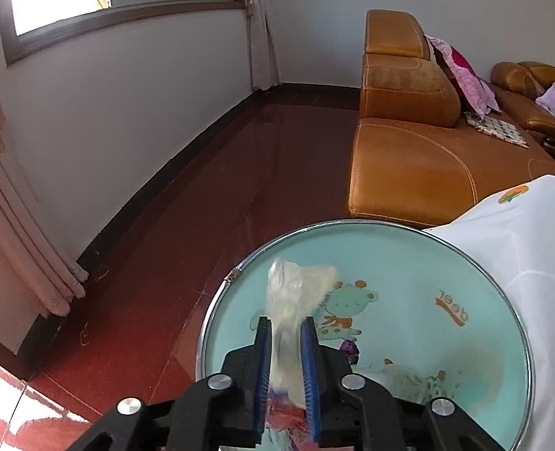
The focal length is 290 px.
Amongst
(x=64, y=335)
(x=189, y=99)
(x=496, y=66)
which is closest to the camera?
(x=64, y=335)

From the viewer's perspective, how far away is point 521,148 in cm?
88.3

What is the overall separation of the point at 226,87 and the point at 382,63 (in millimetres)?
1182

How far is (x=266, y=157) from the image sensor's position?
1642 millimetres

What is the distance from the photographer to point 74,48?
699 mm

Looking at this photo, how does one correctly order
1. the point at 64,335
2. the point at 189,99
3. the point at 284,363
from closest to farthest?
1. the point at 284,363
2. the point at 64,335
3. the point at 189,99

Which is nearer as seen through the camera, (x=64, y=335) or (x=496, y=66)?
(x=64, y=335)

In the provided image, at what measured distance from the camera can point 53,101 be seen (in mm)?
693

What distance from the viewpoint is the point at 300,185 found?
1.40 meters

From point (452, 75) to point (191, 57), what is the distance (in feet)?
4.42

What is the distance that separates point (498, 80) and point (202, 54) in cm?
223.0

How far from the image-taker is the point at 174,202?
134.2cm

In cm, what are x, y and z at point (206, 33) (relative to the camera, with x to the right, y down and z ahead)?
(-42.9, -117.0, 146.1)

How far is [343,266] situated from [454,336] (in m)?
0.12

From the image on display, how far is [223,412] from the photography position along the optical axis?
68 mm

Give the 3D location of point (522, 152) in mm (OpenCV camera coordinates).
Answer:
(985, -330, 856)

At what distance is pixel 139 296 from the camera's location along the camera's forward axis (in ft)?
3.00

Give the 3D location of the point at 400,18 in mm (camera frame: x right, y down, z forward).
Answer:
(606, -1079, 1129)

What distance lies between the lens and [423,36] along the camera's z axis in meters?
1.04

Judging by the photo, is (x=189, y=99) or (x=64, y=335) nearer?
(x=64, y=335)

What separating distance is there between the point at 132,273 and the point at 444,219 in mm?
1052

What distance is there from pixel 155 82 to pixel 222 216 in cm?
73.2

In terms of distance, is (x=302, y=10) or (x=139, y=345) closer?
(x=139, y=345)
